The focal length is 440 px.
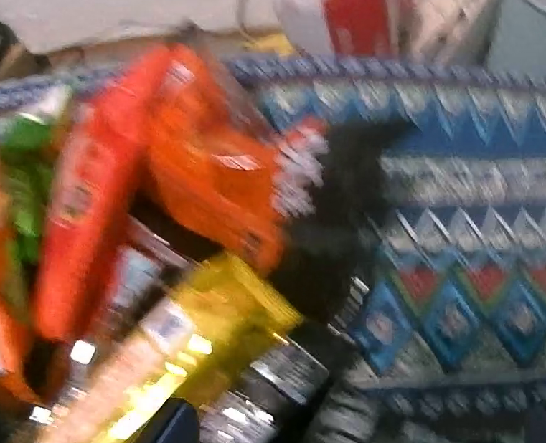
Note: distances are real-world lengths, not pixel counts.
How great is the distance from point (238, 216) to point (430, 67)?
16.9 centimetres

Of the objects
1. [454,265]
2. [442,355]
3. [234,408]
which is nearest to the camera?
[234,408]

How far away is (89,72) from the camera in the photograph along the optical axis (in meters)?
0.31

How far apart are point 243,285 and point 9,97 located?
28.4 centimetres

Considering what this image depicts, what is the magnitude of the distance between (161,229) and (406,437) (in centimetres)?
15.7

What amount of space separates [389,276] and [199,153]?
0.11 metres

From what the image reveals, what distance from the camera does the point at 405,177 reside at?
0.25 meters

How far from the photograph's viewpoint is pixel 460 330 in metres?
0.20

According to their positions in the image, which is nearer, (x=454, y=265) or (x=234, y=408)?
(x=234, y=408)

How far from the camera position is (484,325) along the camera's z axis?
19.8 centimetres

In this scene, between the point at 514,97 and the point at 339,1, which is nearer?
the point at 514,97

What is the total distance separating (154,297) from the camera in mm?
210

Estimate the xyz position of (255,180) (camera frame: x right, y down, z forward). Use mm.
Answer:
(-7, -16, 179)

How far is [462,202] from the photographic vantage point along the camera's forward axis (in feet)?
0.77

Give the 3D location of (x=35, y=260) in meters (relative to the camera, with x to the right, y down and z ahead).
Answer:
(-0.117, 0.014, 0.195)

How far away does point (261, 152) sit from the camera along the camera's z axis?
182 mm

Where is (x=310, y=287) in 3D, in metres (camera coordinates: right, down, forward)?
(0.017, 0.029, 0.196)

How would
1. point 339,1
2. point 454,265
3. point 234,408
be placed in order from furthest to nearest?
point 339,1 > point 454,265 > point 234,408

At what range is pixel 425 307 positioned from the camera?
210 mm

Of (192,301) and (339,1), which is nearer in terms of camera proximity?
(192,301)

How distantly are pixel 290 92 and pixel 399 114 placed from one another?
6.9 cm

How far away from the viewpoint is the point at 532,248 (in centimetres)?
21.0

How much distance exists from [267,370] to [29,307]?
0.384 ft
